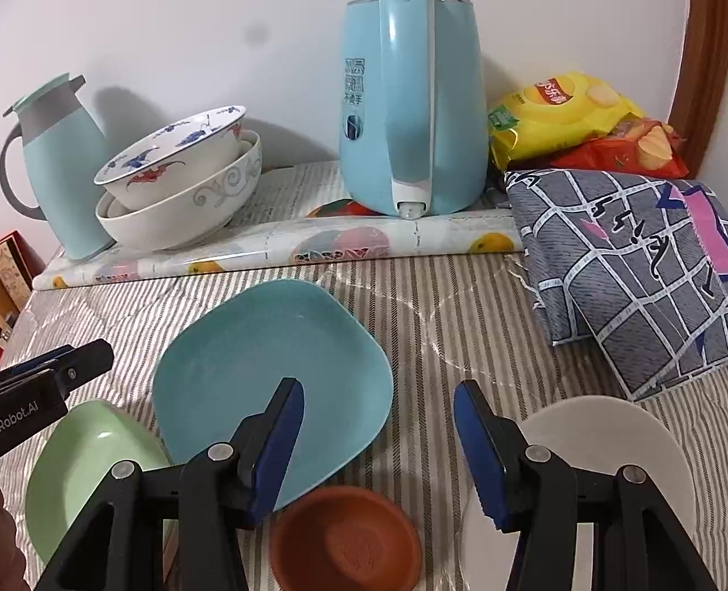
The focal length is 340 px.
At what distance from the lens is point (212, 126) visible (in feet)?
1.17

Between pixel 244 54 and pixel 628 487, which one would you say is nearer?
pixel 628 487

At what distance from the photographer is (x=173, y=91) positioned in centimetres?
33.3

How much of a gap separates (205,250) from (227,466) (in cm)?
25.6

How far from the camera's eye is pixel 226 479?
0.222 feet

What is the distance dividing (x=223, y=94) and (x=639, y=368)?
19.04 inches

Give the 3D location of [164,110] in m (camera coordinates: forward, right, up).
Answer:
(0.350, -0.267, 0.244)

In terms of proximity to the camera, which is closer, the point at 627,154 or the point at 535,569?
the point at 535,569

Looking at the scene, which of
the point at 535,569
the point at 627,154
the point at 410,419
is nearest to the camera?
the point at 535,569

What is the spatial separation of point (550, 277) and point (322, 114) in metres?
0.32

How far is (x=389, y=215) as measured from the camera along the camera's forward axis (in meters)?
0.30

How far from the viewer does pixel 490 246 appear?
26.0 centimetres

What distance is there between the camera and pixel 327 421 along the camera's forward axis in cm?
19.5

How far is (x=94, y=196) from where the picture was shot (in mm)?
316

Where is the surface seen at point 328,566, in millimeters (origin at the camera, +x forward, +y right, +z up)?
(137, -20, -140)

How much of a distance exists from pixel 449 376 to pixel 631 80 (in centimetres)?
47.4

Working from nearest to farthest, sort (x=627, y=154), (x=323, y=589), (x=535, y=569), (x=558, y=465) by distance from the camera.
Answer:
(x=535, y=569), (x=558, y=465), (x=323, y=589), (x=627, y=154)

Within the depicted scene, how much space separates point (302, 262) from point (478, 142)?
184 mm

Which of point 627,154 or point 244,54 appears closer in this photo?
point 627,154

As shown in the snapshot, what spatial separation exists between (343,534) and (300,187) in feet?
1.12

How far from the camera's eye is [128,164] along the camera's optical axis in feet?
1.04

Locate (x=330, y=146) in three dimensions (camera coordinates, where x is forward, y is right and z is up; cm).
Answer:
(40.9, -4.4, 19.0)

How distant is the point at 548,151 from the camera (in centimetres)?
28.7
